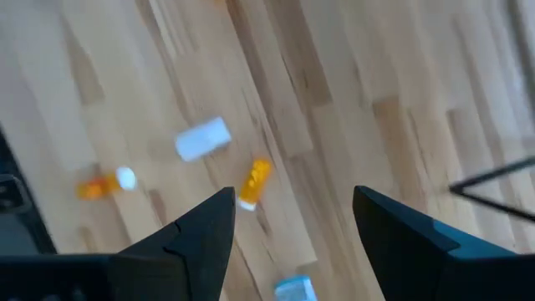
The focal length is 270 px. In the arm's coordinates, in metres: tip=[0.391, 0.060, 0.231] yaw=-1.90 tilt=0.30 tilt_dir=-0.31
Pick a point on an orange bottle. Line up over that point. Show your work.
Orange bottle: at (261, 170)
Spot straight below the gripper: (281, 155)
Offset right in the image ≈ -0.026 m
Offset up in the image ≈ -0.019 m
Image right, in the arm's axes = (cos(yaw), sin(yaw)) = (cos(-1.90), sin(-1.90)) = (-0.323, -0.946)
Image up, in the arm's axes = (-sin(yaw), cos(yaw)) = (0.946, -0.323)
Move = offset right × image right + offset up × image up = -0.026 × (-0.323, -0.946) + (-0.019) × (0.946, -0.323) = (-0.010, 0.031) m
Goal = tip + move = (0.391, 0.060) + (-0.010, 0.031) = (0.381, 0.091) m
Length of the move = √((-0.010)² + 0.031²) = 0.033 m
Already lined up (within 0.02 m)? 0.033 ≥ 0.02, so no
